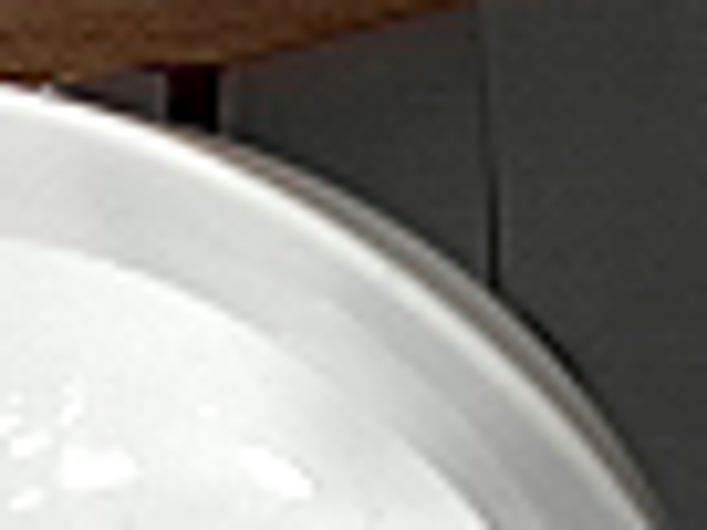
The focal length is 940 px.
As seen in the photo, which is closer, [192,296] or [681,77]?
[192,296]

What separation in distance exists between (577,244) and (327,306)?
0.31 m

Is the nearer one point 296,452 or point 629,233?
point 296,452

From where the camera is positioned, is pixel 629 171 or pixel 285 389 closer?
pixel 285 389

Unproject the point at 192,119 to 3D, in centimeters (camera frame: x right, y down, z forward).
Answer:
(-9.9, -9.0, 61.9)

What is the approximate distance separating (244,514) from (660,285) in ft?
0.96

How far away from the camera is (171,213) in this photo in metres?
0.13

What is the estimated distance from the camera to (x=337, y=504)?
14.0 centimetres

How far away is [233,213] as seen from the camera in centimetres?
12.4

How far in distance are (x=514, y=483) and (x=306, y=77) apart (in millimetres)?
493

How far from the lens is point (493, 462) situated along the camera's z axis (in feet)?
0.40

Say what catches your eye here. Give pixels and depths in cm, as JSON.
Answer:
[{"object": "white bowl", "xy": [46, 483], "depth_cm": 15.3}]

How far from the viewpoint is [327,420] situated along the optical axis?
0.451 feet

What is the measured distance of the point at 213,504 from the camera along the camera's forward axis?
147 millimetres

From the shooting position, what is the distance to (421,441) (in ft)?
0.42

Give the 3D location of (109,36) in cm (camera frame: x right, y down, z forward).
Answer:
(-18.6, -17.6, 77.8)

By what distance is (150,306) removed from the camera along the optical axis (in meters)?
0.14
